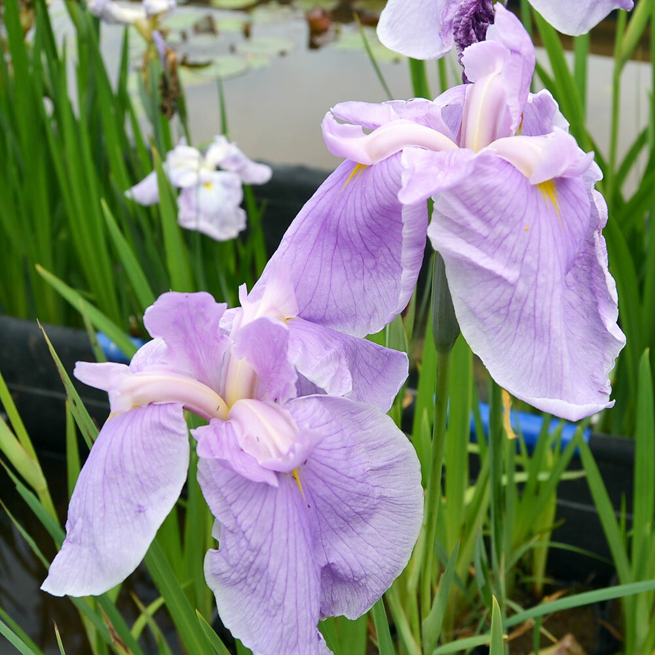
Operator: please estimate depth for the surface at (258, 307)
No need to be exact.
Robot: 46 cm
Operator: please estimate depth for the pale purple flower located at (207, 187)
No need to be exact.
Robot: 102 cm
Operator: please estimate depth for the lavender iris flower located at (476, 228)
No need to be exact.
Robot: 43 cm
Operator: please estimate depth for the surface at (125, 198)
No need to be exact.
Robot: 97 cm
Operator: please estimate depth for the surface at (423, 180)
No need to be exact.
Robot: 43 cm
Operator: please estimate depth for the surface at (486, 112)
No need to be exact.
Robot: 46 cm
